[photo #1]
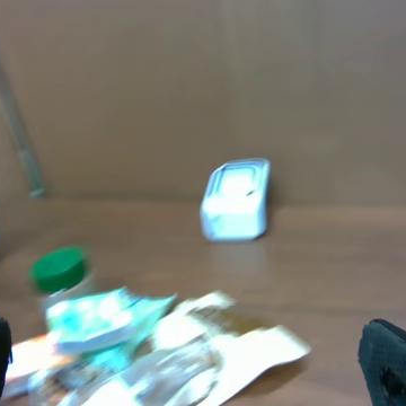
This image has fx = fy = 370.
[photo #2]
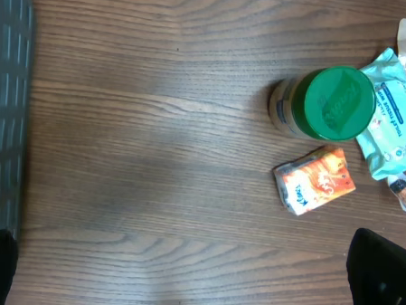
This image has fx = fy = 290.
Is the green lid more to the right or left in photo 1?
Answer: Left
